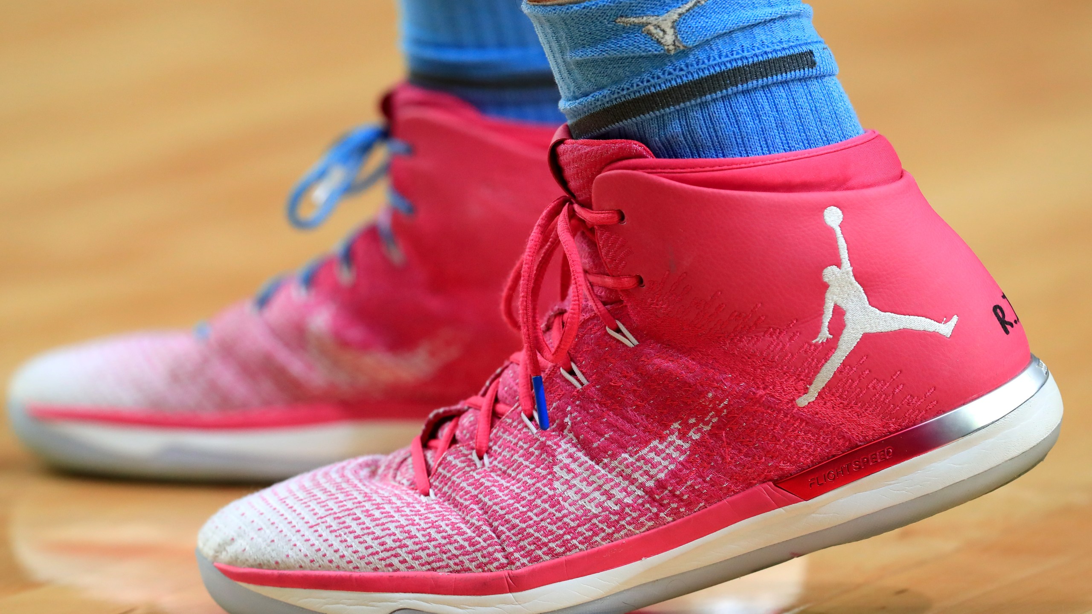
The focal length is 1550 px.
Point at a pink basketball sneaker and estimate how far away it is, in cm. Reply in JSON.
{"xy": [676, 402], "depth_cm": 56.8}
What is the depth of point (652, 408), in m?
0.572
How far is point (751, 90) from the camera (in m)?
0.559
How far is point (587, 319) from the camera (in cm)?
58.6
